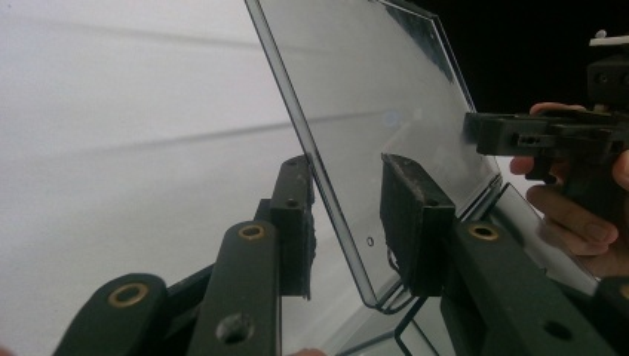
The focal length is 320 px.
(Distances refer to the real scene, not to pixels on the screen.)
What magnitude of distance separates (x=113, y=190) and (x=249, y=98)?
0.323 ft

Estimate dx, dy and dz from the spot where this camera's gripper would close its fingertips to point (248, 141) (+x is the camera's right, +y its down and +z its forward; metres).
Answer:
(-0.044, -0.021, 0.057)

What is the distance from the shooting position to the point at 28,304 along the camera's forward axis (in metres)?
0.085

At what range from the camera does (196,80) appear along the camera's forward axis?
17.4cm

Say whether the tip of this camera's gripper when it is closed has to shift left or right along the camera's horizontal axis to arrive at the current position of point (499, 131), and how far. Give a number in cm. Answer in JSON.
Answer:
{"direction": "right", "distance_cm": 10.9}

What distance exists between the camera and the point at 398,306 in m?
0.085

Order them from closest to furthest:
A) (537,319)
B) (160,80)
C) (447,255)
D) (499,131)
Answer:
1. (537,319)
2. (447,255)
3. (160,80)
4. (499,131)

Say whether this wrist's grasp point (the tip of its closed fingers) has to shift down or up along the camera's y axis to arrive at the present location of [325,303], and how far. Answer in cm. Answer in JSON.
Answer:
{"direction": "down", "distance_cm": 5.1}

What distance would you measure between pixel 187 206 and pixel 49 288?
4.9 cm

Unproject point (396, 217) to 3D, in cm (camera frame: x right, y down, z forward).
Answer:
(2.2, 1.1, 8.8)

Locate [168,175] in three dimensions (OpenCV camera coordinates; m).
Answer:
(-0.059, -0.001, 0.131)

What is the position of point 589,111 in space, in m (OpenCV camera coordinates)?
(0.203, -0.049, 0.235)

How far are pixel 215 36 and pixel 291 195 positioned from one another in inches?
6.70

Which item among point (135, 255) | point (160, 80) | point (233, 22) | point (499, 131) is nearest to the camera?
point (135, 255)

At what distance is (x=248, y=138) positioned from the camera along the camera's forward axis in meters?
0.170

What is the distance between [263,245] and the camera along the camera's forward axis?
69 mm

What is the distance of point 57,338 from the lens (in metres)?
0.084

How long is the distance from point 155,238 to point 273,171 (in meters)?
0.068

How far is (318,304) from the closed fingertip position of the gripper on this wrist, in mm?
56

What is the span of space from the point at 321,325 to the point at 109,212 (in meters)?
0.089

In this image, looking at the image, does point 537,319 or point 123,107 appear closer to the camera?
point 537,319

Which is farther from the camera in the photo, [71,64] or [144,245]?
[71,64]

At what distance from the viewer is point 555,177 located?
0.245 metres

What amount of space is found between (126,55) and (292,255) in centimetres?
14.0

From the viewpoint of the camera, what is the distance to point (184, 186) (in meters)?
0.132

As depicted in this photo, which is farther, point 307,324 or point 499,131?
point 499,131

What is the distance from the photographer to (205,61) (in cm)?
18.8
